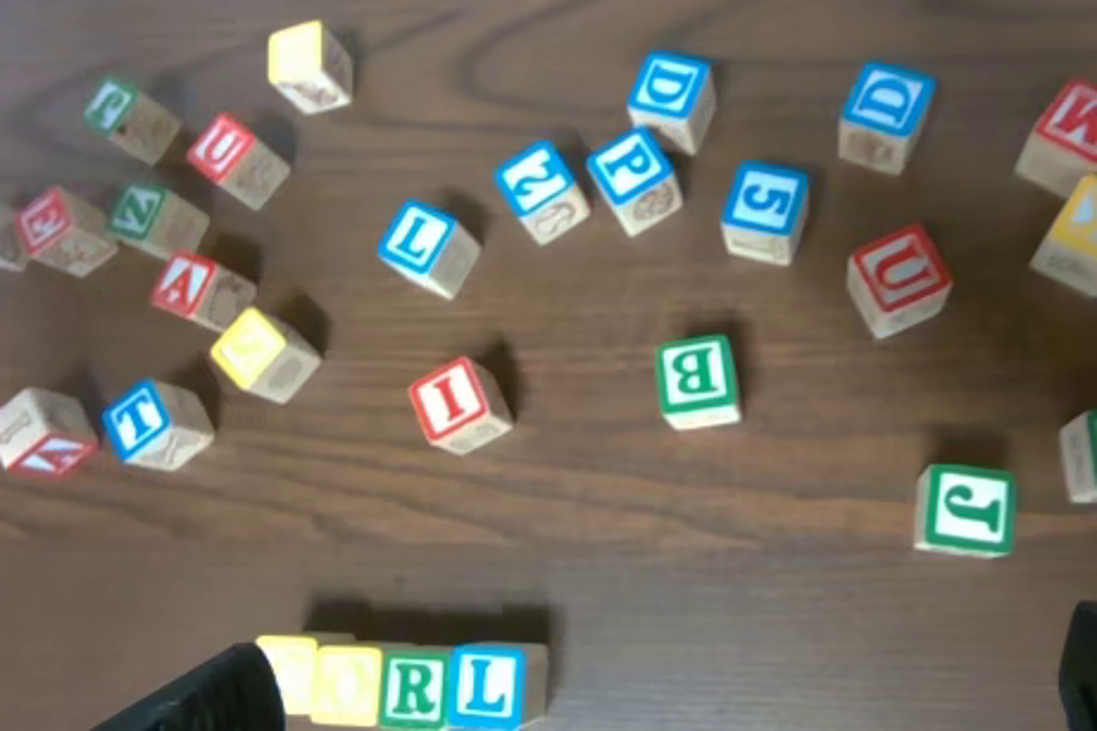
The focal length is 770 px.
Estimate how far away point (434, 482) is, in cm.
35.7
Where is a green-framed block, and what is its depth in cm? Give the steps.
Location: (969, 496)
Edge pixels: (916, 506), (1015, 514)
Size in the image = sqrt((1015 - 916)**2 + (514 - 506)**2) = 99 px
Real size ~ 3.4 cm
Depth = focal length * real size / size in the image = 770 * 3.4 / 99 = 26.4 cm
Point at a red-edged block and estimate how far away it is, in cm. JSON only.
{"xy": [1091, 117], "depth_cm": 30.3}
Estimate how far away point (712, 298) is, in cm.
35.0
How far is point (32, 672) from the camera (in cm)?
37.8
